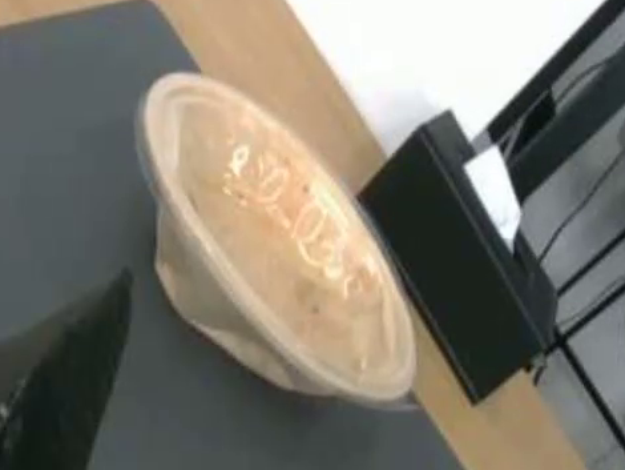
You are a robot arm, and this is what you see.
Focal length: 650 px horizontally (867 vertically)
nearest pick (the point at [59, 329], the point at [403, 12]):
The point at [59, 329]
sensor-to-point at [148, 12] distance:
540 millimeters
lens-to-point at [257, 257] distance:
428 millimeters
the point at [41, 147] depth from viewpoint:
382 millimeters
